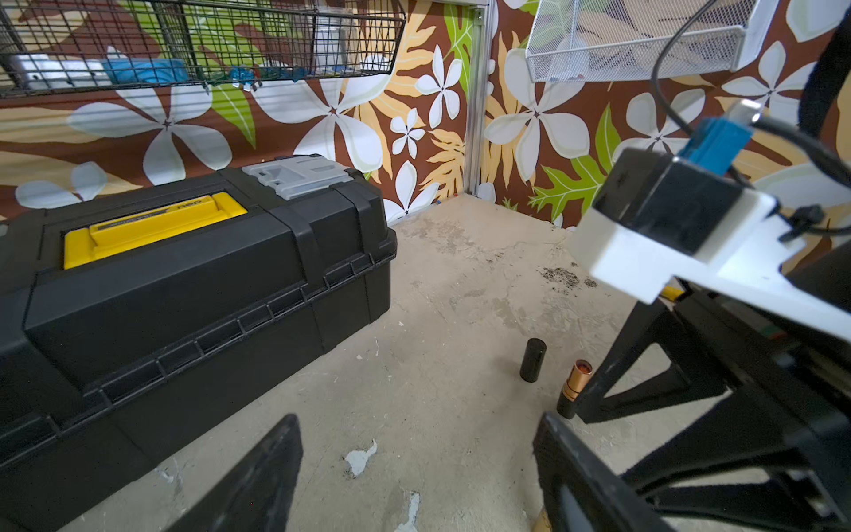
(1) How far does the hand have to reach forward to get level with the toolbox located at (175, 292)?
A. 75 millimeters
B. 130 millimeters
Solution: B
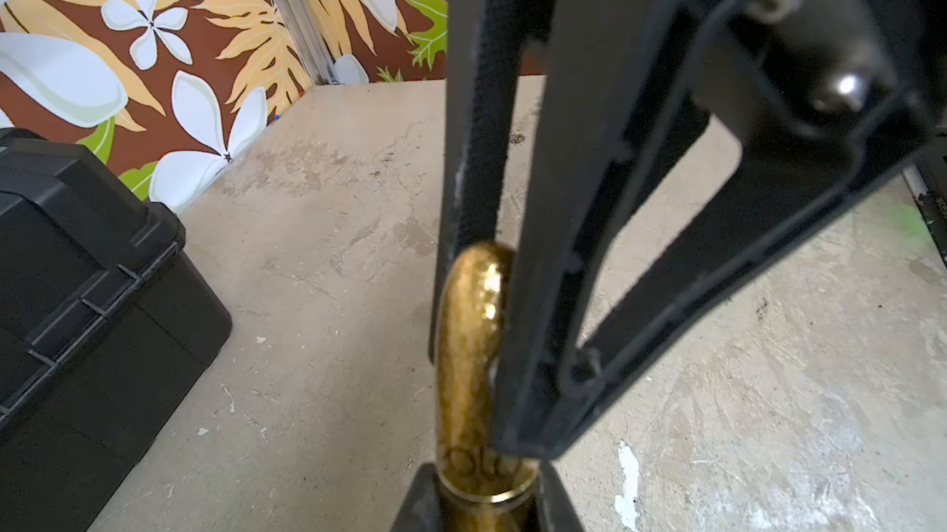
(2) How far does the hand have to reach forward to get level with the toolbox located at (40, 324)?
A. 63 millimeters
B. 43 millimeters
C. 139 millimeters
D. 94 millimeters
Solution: C
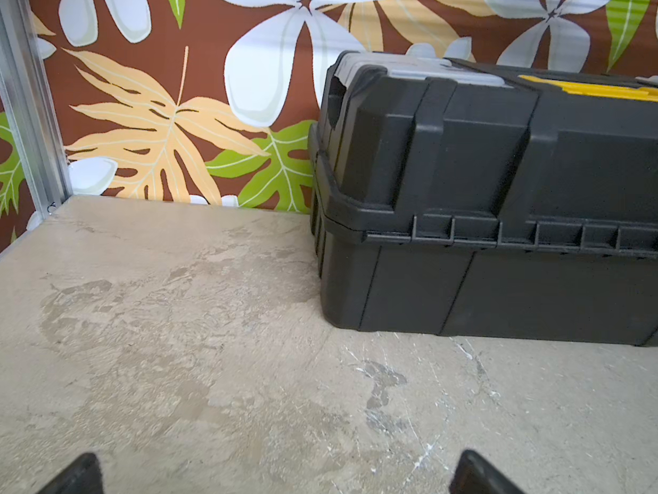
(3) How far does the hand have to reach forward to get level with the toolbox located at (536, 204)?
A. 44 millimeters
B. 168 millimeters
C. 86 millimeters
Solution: B
